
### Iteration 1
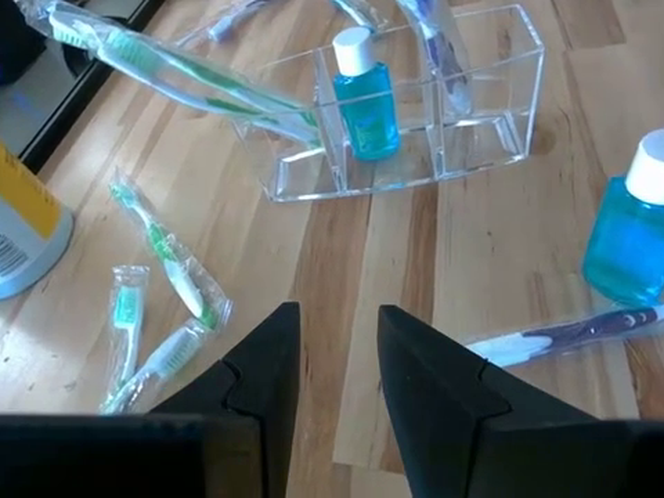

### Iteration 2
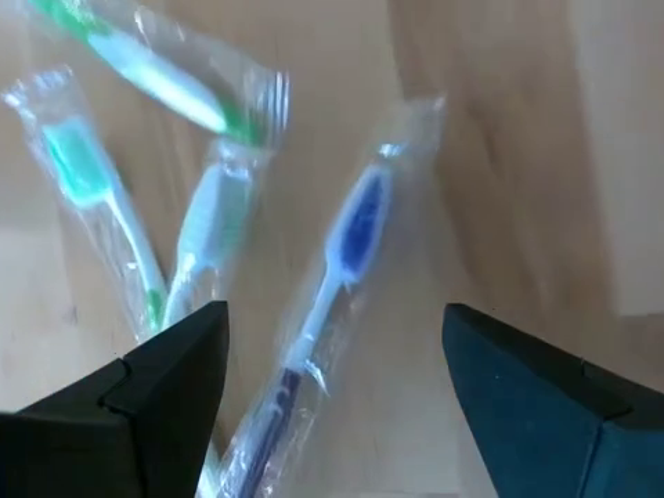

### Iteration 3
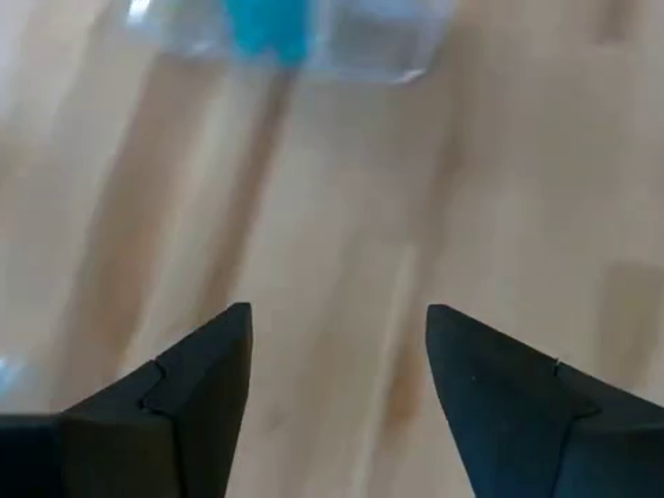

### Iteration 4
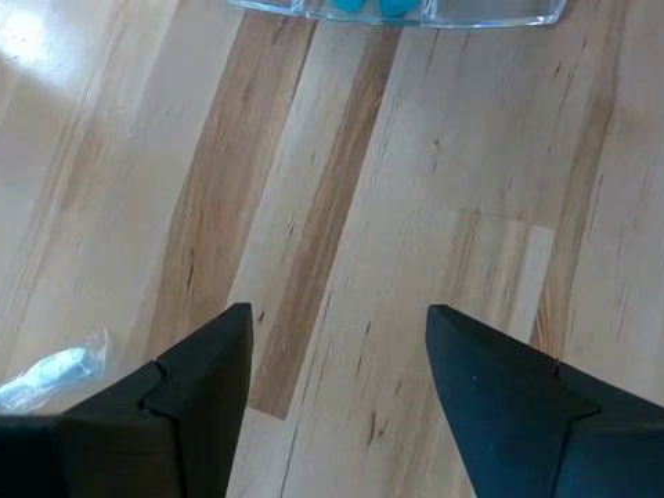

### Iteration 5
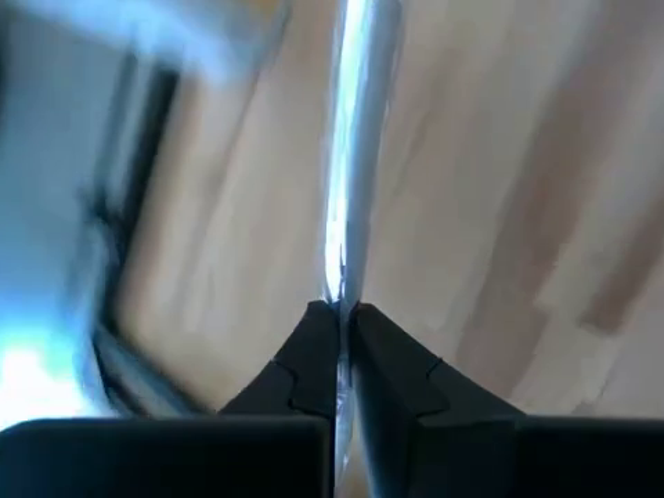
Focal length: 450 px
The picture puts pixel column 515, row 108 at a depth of 28cm.
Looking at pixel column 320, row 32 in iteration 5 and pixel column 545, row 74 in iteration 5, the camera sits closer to pixel column 545, row 74 in iteration 5.
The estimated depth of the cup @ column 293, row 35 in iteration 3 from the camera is 24cm.
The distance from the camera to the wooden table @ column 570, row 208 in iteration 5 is 27cm.
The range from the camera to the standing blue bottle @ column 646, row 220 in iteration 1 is 20cm.
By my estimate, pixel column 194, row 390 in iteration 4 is 6cm from the camera.
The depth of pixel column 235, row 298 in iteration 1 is 31cm.
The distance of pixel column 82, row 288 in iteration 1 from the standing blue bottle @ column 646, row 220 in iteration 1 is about 38cm.
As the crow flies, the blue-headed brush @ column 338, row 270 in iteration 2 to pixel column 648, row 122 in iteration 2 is 8cm.
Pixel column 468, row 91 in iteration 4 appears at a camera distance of 22cm.
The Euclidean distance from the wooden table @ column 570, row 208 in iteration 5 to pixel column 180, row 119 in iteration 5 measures 33cm.
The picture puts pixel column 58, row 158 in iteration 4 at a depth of 25cm.
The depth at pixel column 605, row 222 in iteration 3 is 25cm.
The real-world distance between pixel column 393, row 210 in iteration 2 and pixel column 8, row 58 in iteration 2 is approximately 16cm.
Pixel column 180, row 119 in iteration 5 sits 42cm from the camera.
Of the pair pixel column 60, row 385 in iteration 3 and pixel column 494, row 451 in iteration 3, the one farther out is pixel column 60, row 385 in iteration 3.
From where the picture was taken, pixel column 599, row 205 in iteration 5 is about 26cm away.
